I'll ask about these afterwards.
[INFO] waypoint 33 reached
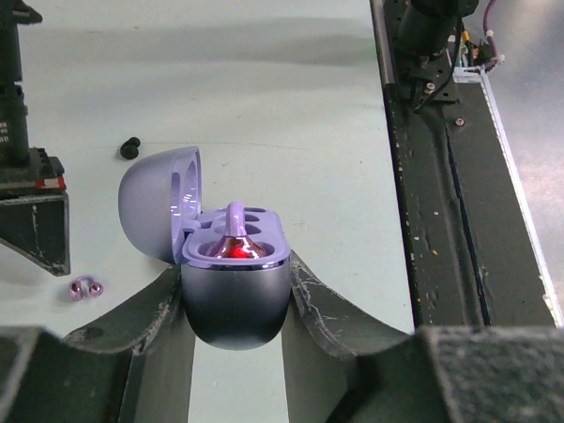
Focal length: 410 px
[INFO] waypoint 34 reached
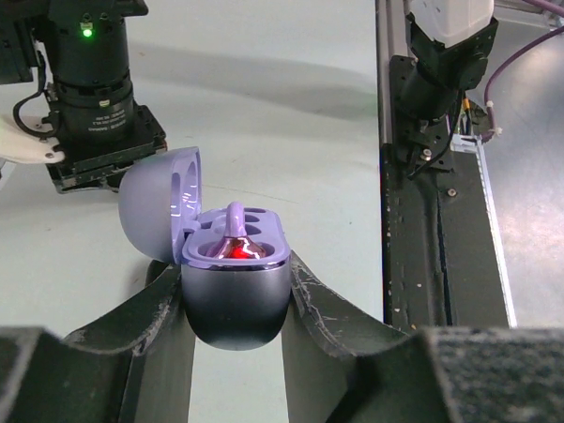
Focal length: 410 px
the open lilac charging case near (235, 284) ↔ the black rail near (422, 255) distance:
39 centimeters.
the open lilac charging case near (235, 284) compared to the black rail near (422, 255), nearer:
The open lilac charging case.
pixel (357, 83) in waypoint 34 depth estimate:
58 centimeters.
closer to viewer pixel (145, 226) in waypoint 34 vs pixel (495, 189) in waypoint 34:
Pixel (145, 226) in waypoint 34.
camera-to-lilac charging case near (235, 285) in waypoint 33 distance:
9 centimeters.
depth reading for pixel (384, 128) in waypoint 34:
53 centimeters.
